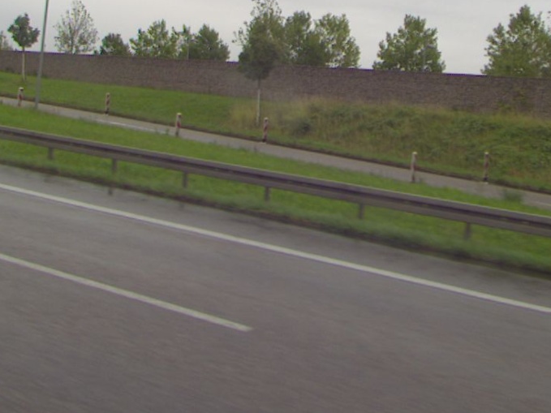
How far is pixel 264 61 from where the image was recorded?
1567 inches

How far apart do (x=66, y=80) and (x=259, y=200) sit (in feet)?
162

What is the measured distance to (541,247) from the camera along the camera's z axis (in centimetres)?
1473

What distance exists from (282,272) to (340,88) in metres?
36.7

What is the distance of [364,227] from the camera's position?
44.1 feet

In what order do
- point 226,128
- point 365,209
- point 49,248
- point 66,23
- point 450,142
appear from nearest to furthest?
1. point 49,248
2. point 365,209
3. point 450,142
4. point 226,128
5. point 66,23

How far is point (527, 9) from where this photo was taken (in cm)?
6207

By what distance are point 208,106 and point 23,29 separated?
17.5 metres

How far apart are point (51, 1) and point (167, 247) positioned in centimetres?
2470

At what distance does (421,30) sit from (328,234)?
6030 cm

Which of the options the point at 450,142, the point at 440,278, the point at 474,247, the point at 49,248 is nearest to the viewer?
the point at 49,248

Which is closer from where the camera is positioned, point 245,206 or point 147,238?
point 147,238

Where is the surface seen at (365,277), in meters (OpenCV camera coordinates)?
(1.05, 0.77, 9.35)

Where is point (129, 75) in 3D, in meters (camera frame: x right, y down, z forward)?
(-10.58, -9.21, 57.91)

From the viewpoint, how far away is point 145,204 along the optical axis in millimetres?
13744

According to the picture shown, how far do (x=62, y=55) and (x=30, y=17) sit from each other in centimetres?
911

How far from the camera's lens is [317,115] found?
133ft

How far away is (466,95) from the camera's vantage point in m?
39.3

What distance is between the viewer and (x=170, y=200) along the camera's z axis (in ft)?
50.9

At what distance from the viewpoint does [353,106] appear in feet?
133

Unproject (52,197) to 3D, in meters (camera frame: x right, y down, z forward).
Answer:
(-3.56, -0.15, 12.90)

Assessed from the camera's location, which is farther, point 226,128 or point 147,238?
point 226,128
